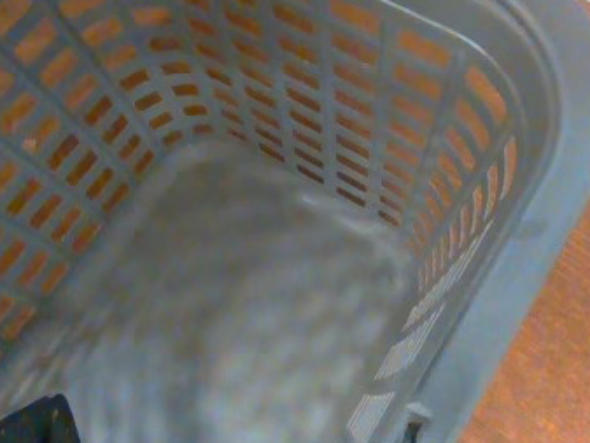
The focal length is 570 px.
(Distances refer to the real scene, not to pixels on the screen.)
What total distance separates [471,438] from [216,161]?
0.941 feet

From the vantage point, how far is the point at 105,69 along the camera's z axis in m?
0.365

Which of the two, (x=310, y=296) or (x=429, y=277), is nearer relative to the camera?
(x=429, y=277)

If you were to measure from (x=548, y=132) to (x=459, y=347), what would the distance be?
76 mm

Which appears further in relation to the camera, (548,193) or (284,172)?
(284,172)

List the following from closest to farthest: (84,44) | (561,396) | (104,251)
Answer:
(84,44)
(561,396)
(104,251)

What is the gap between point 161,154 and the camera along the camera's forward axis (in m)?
0.455

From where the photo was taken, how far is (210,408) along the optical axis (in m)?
0.404

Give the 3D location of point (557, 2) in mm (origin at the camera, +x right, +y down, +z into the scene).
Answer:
(90, -75, 186)

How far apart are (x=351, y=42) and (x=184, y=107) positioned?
7.05 inches

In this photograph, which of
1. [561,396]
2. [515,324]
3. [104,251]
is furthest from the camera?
[104,251]

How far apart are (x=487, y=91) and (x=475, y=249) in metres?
0.090

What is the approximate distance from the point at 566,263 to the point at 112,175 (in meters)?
0.353

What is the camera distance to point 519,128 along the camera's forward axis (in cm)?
20.0

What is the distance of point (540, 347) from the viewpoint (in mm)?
414

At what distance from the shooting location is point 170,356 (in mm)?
419

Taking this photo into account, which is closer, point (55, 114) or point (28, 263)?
point (55, 114)

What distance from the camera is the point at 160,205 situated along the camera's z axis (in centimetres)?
45.8

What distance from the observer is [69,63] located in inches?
13.91

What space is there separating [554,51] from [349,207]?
10.12 inches

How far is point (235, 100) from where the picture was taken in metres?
0.394

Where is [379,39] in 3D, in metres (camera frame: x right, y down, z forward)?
(0.037, -0.080, 0.246)

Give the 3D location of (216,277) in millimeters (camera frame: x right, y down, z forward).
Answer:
(-57, 42, 434)
